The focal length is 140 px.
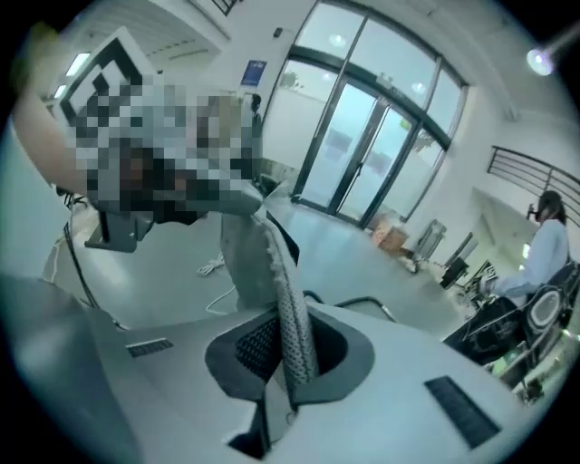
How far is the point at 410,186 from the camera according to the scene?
230.6 cm

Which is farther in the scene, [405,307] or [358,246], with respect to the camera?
[358,246]

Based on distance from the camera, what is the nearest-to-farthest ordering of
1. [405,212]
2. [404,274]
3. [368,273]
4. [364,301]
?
[364,301]
[368,273]
[404,274]
[405,212]

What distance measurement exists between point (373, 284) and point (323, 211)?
1.691 m

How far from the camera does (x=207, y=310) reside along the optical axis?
2.404ft

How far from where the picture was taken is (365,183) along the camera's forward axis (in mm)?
2416

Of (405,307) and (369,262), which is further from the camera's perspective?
(369,262)

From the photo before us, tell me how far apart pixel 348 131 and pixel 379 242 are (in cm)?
215.9

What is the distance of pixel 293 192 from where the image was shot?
2.597m

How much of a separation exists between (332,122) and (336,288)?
2.503 m

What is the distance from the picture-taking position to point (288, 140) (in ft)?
6.880

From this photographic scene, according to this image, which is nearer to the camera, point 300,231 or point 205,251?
point 205,251

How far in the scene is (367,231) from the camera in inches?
114.82

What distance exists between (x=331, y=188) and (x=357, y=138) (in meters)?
1.031

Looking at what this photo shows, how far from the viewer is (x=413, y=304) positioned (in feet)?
4.735

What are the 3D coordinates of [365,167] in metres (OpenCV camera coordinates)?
(1.341, -1.255, 2.251)

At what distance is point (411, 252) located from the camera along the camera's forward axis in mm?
2804

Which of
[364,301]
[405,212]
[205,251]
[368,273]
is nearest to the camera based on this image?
[205,251]

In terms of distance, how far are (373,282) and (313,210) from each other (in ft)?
5.428

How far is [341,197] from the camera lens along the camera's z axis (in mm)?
2604

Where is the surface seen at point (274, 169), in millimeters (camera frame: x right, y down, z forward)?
(-365, -1207, 2385)

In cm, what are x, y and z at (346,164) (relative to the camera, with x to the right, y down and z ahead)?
(96.3, -127.5, 226.3)

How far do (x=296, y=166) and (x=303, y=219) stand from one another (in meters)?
1.024
